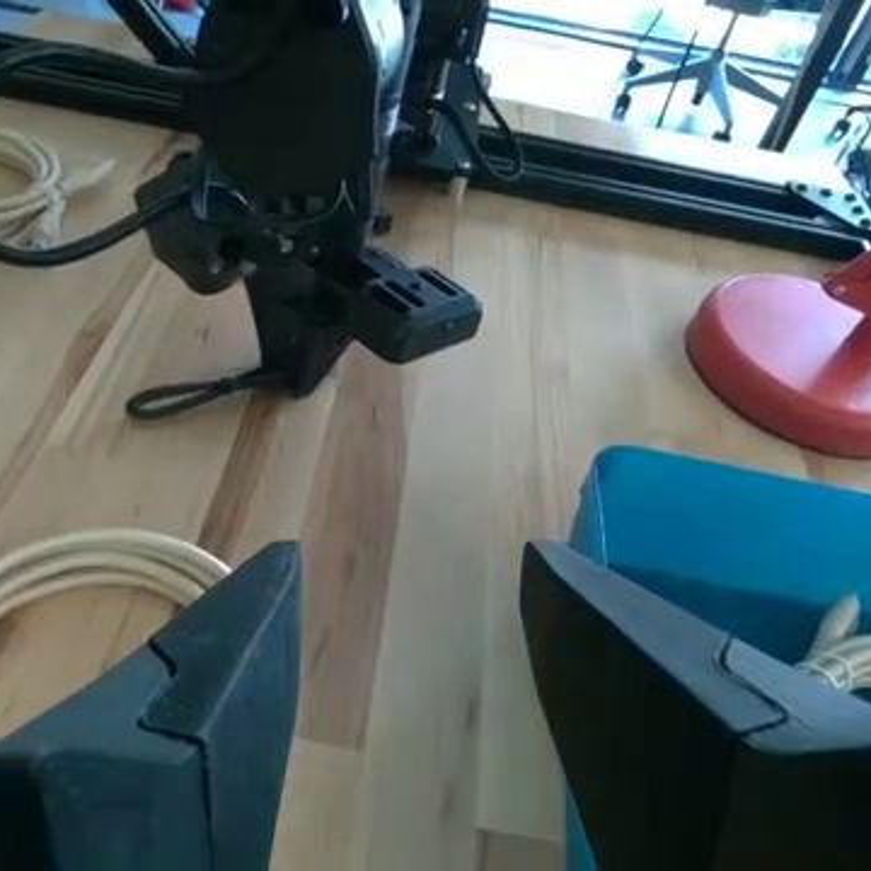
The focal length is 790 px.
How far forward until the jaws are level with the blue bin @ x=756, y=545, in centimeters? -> 22.0cm
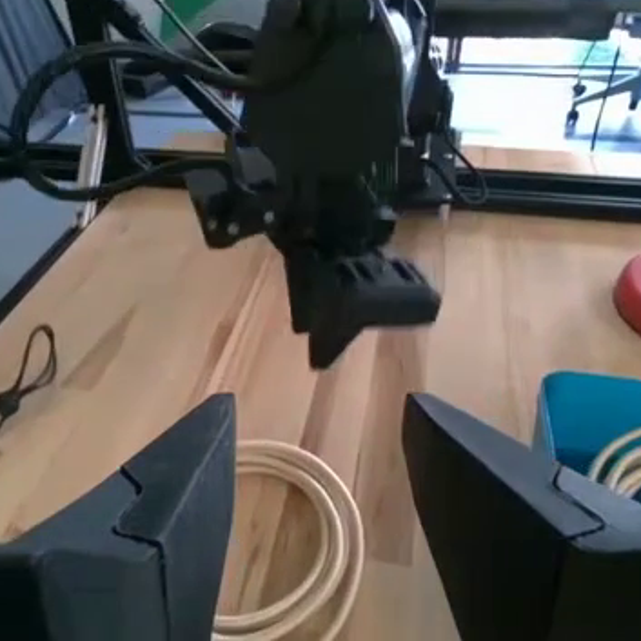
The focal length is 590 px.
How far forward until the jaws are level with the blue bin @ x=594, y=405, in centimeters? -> 26.0cm
